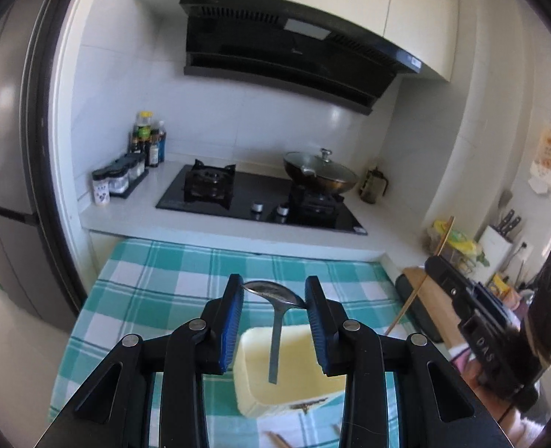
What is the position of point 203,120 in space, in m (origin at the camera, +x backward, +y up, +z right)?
(-0.964, 0.492, -0.341)

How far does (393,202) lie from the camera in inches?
40.39

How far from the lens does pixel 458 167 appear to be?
70.3cm

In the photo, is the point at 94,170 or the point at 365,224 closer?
the point at 94,170

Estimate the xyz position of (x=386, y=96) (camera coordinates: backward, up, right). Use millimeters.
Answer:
(-993, 688, 606)

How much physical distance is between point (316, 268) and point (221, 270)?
0.278 m

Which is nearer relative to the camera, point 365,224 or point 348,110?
point 365,224

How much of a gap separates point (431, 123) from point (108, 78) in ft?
4.181

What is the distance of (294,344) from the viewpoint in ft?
1.177

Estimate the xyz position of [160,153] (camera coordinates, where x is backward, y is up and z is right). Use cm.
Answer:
(-95.0, 33.3, -54.4)

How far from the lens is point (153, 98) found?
85.2 cm

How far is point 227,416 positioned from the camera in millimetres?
275

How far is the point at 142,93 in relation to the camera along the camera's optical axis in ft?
2.578

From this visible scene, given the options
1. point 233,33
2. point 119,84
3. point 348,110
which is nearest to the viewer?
point 119,84

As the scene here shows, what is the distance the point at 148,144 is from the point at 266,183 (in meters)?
0.570

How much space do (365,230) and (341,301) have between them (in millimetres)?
358

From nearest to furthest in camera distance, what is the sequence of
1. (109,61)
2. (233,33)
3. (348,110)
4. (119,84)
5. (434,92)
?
(109,61) < (119,84) < (233,33) < (434,92) < (348,110)

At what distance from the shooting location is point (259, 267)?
2.033 ft

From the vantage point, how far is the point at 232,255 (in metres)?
0.630

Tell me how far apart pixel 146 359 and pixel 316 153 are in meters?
1.171

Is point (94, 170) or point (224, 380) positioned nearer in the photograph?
point (224, 380)

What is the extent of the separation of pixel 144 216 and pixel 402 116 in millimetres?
1235

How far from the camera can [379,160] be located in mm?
1151
